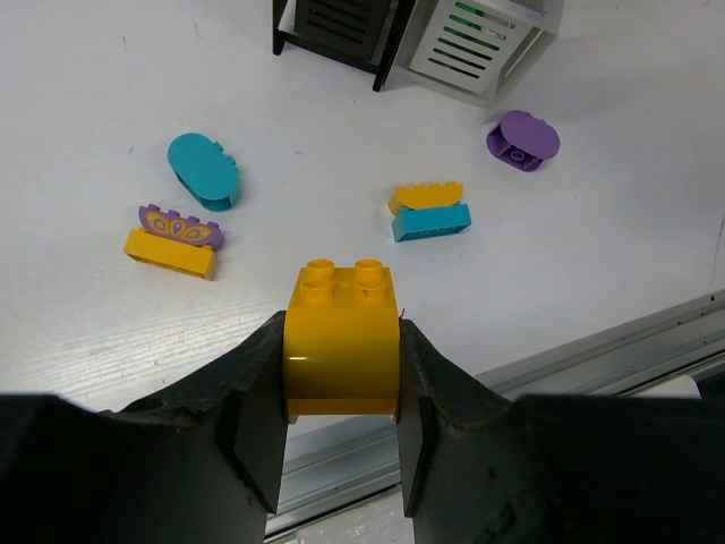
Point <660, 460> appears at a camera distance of 3.1 cm.
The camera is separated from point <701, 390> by 44.3 cm.
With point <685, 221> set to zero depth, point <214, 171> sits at -12.3 cm.
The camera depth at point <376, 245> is 40.6 cm.
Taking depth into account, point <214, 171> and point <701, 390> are 50.9 cm apart.
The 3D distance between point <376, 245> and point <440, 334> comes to 9.9 cm.
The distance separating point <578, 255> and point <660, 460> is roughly 46.0 cm.
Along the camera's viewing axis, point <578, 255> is 44.5 cm out.
